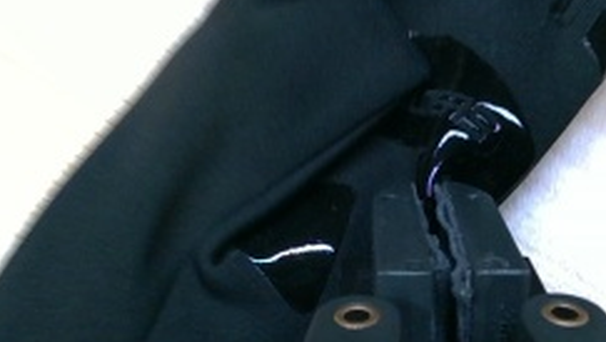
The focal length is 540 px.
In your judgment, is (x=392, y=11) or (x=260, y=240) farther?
(x=392, y=11)

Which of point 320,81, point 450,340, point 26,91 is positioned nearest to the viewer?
point 450,340

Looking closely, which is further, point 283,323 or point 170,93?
point 170,93

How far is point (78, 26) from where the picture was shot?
171 mm

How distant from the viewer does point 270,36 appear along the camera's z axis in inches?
5.73

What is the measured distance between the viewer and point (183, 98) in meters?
0.140

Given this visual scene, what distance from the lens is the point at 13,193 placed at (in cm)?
15.3

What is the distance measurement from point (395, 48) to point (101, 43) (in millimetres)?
87

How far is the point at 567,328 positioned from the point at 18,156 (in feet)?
0.475

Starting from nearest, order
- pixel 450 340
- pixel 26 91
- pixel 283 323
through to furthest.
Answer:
pixel 450 340
pixel 283 323
pixel 26 91

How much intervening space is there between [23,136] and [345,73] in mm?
90

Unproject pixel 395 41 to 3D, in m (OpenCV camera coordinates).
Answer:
(0.024, -0.033, 0.136)

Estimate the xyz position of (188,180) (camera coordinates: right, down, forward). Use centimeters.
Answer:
(-2.5, 0.2, 12.8)

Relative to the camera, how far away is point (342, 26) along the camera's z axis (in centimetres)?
14.2

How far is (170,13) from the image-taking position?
0.548 feet

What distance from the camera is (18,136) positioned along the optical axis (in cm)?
16.0

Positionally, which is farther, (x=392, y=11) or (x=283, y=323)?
(x=392, y=11)

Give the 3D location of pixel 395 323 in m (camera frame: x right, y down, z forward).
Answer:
(0.012, 0.019, 0.068)

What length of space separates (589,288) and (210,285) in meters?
0.084

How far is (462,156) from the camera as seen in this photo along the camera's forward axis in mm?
113

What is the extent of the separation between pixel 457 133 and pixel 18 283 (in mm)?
97

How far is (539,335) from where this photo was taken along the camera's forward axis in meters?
0.063
